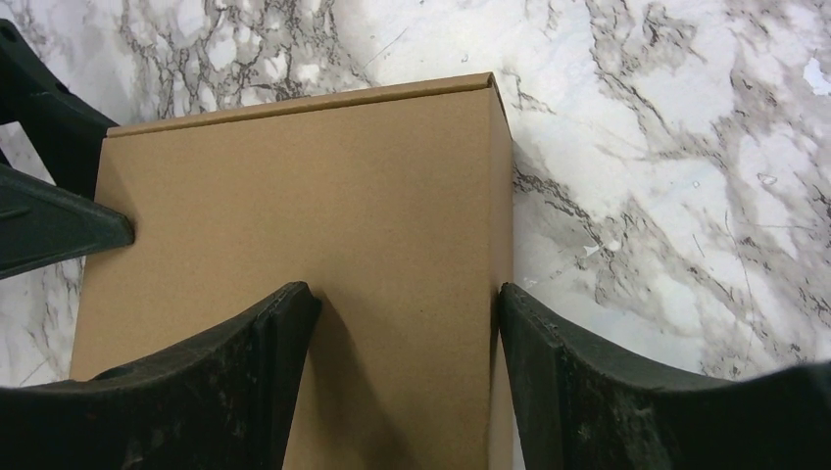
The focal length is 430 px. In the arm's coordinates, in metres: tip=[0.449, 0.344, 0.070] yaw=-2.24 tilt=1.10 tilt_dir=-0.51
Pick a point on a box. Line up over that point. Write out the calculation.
Box: at (338, 191)
Spot straight below the gripper: (403, 291)
Offset right in the image ≈ -0.021 m
Offset up in the image ≈ 0.036 m
Image right, in the arm's axes = (cos(yaw), sin(yaw)) = (cos(-2.24), sin(-2.24)) = (-0.620, -0.784)
Image up, in the arm's axes = (-sin(yaw), cos(yaw)) = (0.784, -0.620)
Move = offset right × image right + offset up × image up = -0.021 × (-0.620, -0.784) + 0.036 × (0.784, -0.620) = (0.041, -0.006) m
Target = tip + move = (0.449, 0.344) + (0.041, -0.006) = (0.490, 0.338) m
Length of the move = √(0.041² + (-0.006)²) = 0.041 m
Lined up already (within 0.02 m)? 0.041 ≥ 0.02, so no
